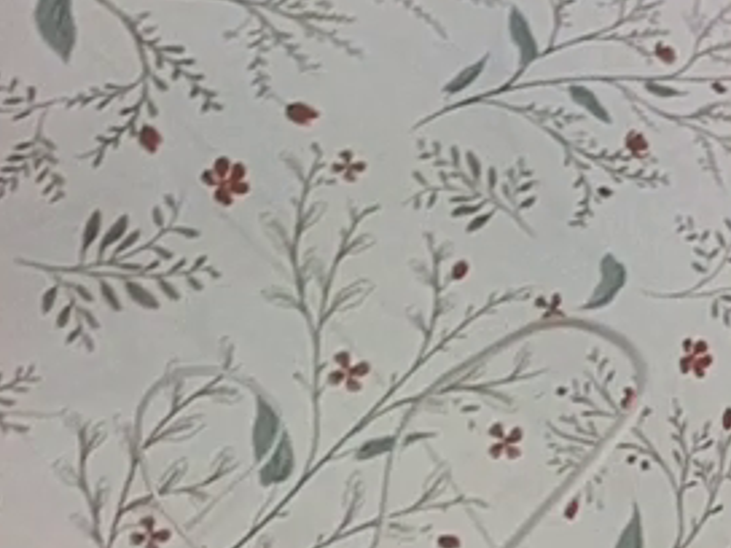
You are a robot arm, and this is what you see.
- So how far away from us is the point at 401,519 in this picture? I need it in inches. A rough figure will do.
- ~12in
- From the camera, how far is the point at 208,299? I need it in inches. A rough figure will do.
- ~12in
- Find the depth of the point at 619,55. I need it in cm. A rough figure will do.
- ~39cm
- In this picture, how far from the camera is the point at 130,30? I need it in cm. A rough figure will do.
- ~33cm
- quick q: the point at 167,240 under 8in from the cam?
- no
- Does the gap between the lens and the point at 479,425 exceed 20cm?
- yes
